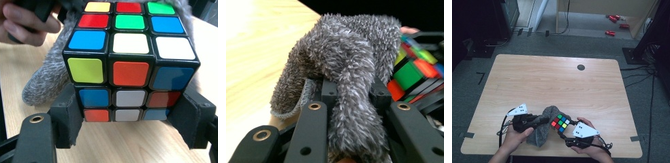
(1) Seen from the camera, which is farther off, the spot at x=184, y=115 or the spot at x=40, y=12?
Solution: spot at x=40, y=12
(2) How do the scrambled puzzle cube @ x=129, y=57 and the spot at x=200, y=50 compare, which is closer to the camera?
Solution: scrambled puzzle cube @ x=129, y=57
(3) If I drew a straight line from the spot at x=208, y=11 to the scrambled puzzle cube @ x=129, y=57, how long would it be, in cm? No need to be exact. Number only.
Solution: 159
